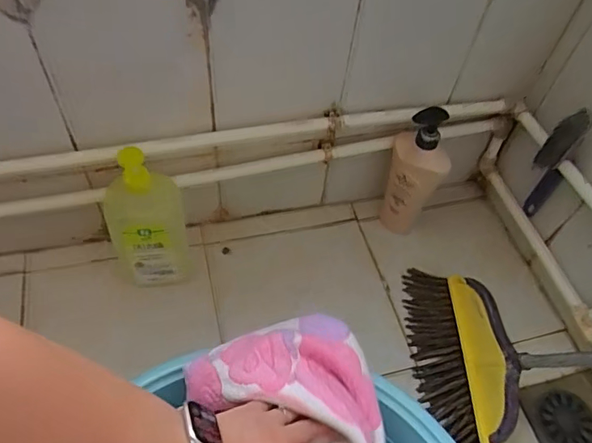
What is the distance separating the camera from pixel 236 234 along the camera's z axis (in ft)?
2.944

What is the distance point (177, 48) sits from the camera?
0.601 meters

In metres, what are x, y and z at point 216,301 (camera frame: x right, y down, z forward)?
(-0.137, 0.139, 0.821)

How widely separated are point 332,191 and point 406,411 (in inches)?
18.30

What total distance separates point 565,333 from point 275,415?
592 mm

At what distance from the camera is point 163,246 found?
70.9 centimetres

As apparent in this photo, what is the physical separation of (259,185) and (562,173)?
1.668 ft

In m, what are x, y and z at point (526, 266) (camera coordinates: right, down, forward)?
(0.441, 0.086, 0.911)

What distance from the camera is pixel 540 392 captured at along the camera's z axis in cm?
76.9

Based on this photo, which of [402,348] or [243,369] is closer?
[243,369]

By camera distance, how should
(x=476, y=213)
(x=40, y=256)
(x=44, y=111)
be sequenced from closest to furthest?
(x=44, y=111) → (x=40, y=256) → (x=476, y=213)

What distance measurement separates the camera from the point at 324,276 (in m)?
0.864

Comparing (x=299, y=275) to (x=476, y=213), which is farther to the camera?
(x=476, y=213)

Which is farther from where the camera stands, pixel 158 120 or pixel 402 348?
pixel 402 348

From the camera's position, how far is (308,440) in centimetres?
49.6

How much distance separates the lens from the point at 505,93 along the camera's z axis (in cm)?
82.9

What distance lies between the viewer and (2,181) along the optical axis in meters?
0.672

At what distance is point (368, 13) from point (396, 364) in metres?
0.539

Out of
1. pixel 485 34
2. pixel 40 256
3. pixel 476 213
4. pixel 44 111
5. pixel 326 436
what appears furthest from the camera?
pixel 476 213

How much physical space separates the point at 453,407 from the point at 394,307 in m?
0.184

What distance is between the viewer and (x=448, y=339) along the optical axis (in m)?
0.781

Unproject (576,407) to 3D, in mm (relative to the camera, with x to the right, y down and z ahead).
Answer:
(452, 300, 768)

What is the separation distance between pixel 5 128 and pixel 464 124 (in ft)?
2.336
